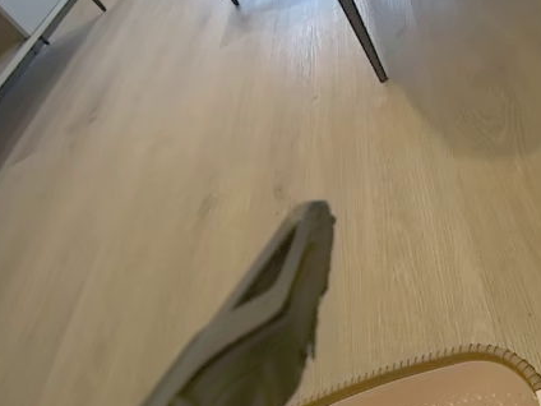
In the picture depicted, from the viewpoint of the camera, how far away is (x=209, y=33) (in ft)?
6.059

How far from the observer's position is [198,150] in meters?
1.390

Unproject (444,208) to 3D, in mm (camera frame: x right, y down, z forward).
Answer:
(222, 10, 804)

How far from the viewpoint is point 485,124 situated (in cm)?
85.4

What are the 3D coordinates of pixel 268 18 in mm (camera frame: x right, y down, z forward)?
(-10, -484, 1667)

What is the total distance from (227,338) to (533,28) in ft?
3.222

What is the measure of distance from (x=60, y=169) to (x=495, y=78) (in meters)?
1.231

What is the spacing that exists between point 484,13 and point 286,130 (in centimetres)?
43.0

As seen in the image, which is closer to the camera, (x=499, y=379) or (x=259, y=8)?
(x=499, y=379)

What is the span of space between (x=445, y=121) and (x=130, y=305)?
59.7cm

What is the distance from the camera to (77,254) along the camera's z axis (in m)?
1.402

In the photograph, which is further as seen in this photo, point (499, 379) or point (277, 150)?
point (277, 150)

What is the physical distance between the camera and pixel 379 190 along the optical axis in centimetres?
92.0

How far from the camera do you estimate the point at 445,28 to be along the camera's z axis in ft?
3.588

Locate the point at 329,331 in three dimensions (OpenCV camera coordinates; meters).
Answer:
(0.074, 0.154, 0.797)

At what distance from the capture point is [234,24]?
70.62 inches

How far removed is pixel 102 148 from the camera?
172.1cm

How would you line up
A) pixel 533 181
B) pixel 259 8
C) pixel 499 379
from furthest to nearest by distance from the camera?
pixel 259 8 → pixel 533 181 → pixel 499 379

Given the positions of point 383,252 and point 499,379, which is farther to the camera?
point 383,252

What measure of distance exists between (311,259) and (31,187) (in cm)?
185.3

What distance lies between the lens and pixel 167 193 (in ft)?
4.373

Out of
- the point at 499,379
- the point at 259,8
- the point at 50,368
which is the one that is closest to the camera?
the point at 499,379
